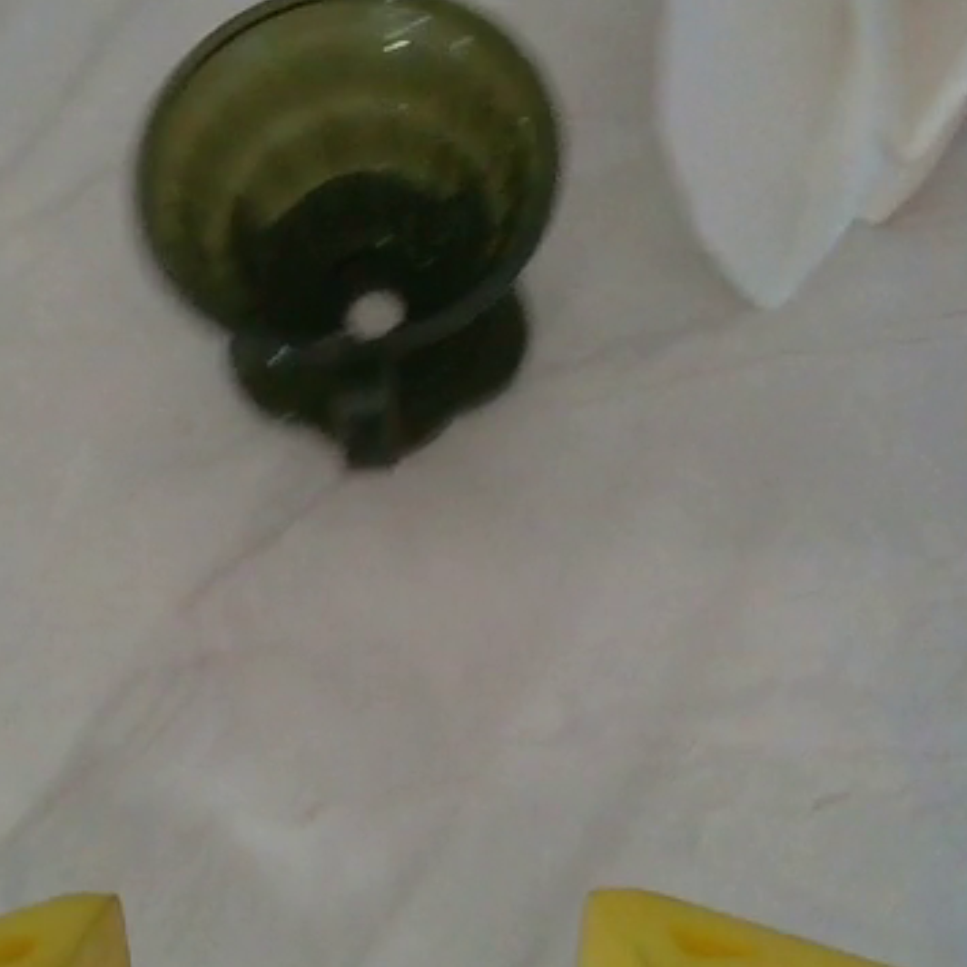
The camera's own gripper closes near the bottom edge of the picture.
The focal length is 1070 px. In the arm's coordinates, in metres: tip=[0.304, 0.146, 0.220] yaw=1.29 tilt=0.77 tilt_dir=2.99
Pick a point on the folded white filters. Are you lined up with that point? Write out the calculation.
Folded white filters: at (818, 80)
Spot straight below the gripper: (438, 902)
Gap right in the image ≈ 0.118 m
Gap up in the image ≈ 0.223 m
Image right, in the arm's axes = (cos(yaw), sin(yaw)) = (cos(1.29), sin(1.29)) = (0.277, 0.961)
Image up, in the arm's axes = (-sin(yaw), cos(yaw)) = (-0.961, 0.277)
Move = gap right × image right + gap up × image up = 0.118 × (0.277, 0.961) + 0.223 × (-0.961, 0.277) = (-0.182, 0.175) m
Goal = tip + move = (0.304, 0.146) + (-0.182, 0.175) = (0.122, 0.321) m
Length of the move = √((-0.182)² + 0.175²) = 0.252 m
Lined up (within 0.02 m)? 0.252 ≥ 0.02, so no
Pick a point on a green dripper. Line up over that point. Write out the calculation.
Green dripper: at (344, 175)
Spot straight below the gripper: (438, 902)
Gap right in the image ≈ -0.017 m
Gap up in the image ≈ 0.191 m
Image right, in the arm's axes = (cos(yaw), sin(yaw)) = (cos(1.29), sin(1.29)) = (0.277, 0.961)
Image up, in the arm's axes = (-sin(yaw), cos(yaw)) = (-0.961, 0.277)
Move = gap right × image right + gap up × image up = -0.017 × (0.277, 0.961) + 0.191 × (-0.961, 0.277) = (-0.188, 0.037) m
Goal = tip + move = (0.304, 0.146) + (-0.188, 0.037) = (0.116, 0.183) m
Length of the move = √((-0.188)² + 0.037²) = 0.192 m
Already lined up (within 0.02 m)? 0.192 ≥ 0.02, so no
